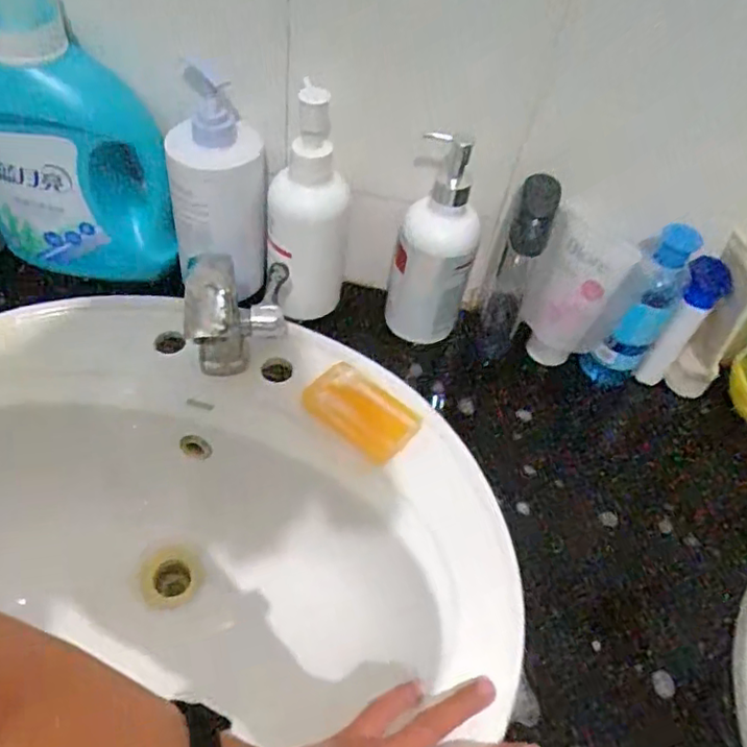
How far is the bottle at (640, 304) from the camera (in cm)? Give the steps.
Opposite edges: (690, 225), (594, 384)
True size ≈ 16.1 cm
Size in pixels = √((690 − 594)² + (384 − 225)²) = 186 px
Focal length ≈ 650 px
Depth = focal length × true size / size in pixels = 650 × 16.1 / 186 = 56.3 cm
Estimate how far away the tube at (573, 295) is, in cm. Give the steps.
Opposite edges: (614, 230), (528, 355)
True size ≈ 13.5 cm
Size in pixels = √((614 − 528)² + (355 − 230)²) = 152 px
Depth = focal length × true size / size in pixels = 650 × 13.5 / 152 = 57.7 cm
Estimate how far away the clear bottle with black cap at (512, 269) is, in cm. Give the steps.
Opposite edges: (545, 173), (481, 365)
True size ≈ 17.8 cm
Size in pixels = √((545 − 481)² + (365 − 173)²) = 202 px
Depth = focal length × true size / size in pixels = 650 × 17.8 / 202 = 57.3 cm
